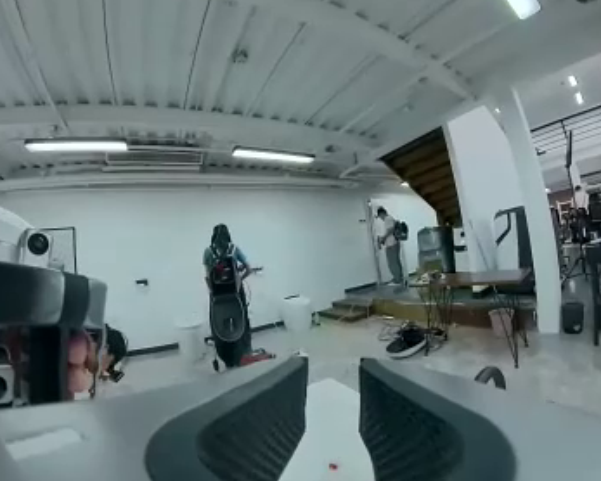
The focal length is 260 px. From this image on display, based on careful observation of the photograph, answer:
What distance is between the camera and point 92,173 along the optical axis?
3280 mm

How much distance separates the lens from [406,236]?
207.91 inches

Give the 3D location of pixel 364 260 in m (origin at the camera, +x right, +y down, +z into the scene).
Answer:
(1.435, 0.455, 5.761)

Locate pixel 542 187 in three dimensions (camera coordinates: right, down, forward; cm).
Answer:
(242.3, -52.5, 196.3)

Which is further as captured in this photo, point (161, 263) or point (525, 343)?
point (161, 263)

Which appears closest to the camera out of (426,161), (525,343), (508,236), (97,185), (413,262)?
(525,343)

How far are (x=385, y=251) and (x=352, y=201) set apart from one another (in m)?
1.350

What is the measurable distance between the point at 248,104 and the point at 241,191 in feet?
6.844

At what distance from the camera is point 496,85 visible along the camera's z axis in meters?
2.177

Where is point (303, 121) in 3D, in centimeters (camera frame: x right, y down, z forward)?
(2.5, -159.4, 333.5)

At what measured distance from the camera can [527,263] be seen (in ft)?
7.861

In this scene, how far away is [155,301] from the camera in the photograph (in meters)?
3.905

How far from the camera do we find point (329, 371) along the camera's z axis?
251.9 cm

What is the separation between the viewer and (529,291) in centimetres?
246.0

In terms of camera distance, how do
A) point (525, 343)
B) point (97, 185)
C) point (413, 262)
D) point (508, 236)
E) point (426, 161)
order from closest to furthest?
point (525, 343) → point (508, 236) → point (97, 185) → point (426, 161) → point (413, 262)

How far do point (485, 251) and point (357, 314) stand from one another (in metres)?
2.316

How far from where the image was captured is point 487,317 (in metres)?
2.561

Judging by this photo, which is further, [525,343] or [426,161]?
[426,161]

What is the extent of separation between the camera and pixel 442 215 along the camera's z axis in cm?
495.9

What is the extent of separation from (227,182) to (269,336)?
2636 millimetres

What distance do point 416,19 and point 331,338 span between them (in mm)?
3811

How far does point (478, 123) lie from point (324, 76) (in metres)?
2.762

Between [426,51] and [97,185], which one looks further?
[97,185]
